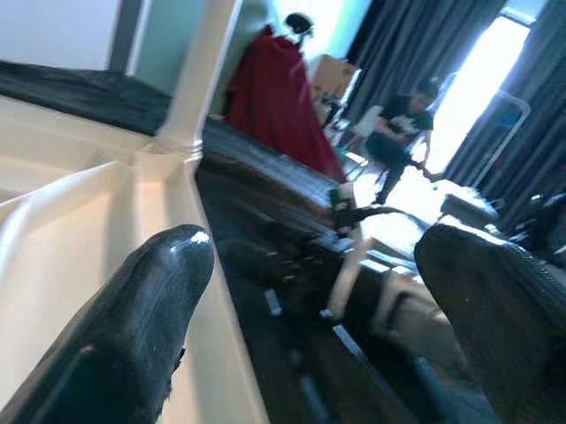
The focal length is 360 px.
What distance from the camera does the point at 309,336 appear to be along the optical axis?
0.29m

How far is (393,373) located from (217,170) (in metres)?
0.37

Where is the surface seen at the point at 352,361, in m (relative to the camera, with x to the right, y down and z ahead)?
(0.052, 0.116, 0.280)

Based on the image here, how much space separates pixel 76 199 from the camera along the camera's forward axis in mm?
283

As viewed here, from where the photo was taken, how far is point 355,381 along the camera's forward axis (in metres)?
0.26

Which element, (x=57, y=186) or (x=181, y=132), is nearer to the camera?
(x=57, y=186)

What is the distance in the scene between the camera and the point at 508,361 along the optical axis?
0.07m

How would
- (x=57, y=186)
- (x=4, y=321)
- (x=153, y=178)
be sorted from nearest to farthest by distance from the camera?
(x=4, y=321) → (x=57, y=186) → (x=153, y=178)

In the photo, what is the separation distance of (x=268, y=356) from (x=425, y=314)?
0.12 m

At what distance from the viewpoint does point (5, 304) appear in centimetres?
18.7

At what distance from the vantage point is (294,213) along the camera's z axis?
1.673 feet

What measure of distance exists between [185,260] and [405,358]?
284 millimetres

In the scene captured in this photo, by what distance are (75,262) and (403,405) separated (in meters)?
0.25

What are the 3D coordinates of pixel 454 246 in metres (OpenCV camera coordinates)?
(0.041, 0.008, 0.087)

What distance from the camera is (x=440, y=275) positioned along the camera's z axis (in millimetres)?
91

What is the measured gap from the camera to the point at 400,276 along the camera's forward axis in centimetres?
28.3

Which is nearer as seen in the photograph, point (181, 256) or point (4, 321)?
point (181, 256)

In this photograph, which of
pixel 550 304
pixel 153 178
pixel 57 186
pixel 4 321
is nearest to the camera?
pixel 550 304

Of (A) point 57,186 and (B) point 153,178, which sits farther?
(B) point 153,178

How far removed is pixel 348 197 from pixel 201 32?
10.41 inches

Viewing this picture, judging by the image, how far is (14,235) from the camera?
0.22 meters

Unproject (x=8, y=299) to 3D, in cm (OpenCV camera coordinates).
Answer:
(-14.8, 4.5, 19.0)

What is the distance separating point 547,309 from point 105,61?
3.042ft
